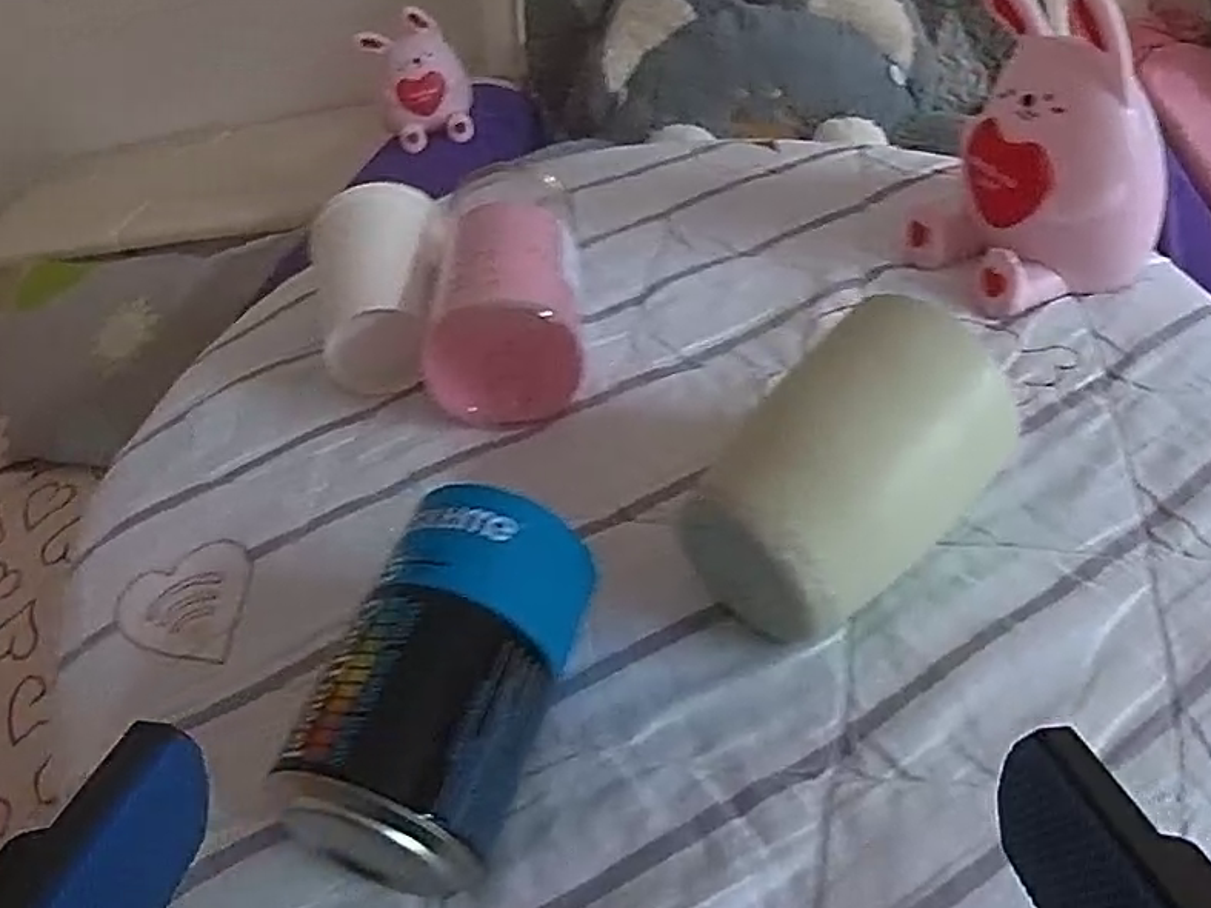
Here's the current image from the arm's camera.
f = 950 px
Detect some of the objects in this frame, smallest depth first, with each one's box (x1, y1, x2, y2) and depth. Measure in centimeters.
- black and blue can: [269, 483, 595, 896]; 22.4 cm
- white cup: [679, 294, 1020, 643]; 28.0 cm
- pink jar: [422, 165, 585, 426]; 38.0 cm
- white cup: [311, 182, 435, 396]; 42.8 cm
- pink rabbit figurine: [355, 6, 475, 154]; 100.6 cm

